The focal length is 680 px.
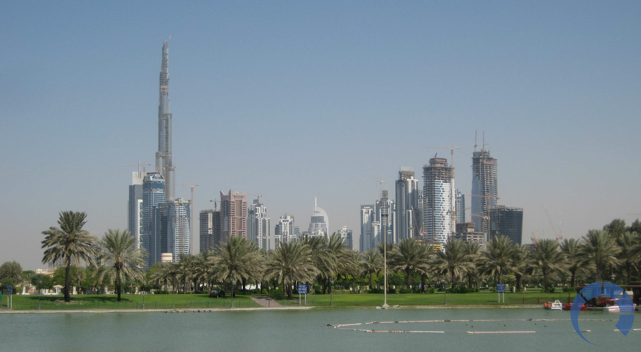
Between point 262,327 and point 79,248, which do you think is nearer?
point 262,327

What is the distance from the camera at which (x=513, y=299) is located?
79.7 m

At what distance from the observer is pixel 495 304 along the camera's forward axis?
257 feet

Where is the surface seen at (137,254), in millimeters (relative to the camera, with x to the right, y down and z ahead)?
(-20510, 8848, 76438)

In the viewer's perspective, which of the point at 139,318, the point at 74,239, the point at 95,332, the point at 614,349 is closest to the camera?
the point at 614,349

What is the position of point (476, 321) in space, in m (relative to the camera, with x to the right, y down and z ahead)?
(13.38, 12.53, 58.66)

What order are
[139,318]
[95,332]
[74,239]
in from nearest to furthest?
[95,332] → [139,318] → [74,239]

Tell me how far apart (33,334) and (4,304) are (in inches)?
1078

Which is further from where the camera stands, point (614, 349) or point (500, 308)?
point (500, 308)

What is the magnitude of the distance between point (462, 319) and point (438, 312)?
316 inches

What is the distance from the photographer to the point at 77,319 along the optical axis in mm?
61656

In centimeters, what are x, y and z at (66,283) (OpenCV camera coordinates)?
(-2786, 1173, 7475)

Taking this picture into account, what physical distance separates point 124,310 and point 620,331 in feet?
154

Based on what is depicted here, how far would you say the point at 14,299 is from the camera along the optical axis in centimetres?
7788

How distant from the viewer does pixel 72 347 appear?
4334 centimetres

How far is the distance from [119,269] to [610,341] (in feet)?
166

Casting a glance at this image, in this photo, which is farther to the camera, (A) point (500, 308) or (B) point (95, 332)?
(A) point (500, 308)

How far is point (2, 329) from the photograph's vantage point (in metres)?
52.7

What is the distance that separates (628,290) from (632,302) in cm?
361

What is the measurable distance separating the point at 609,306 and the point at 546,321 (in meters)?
15.8

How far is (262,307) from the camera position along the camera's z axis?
75.8m

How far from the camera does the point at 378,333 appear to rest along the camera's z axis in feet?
166

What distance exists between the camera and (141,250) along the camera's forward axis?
254 ft
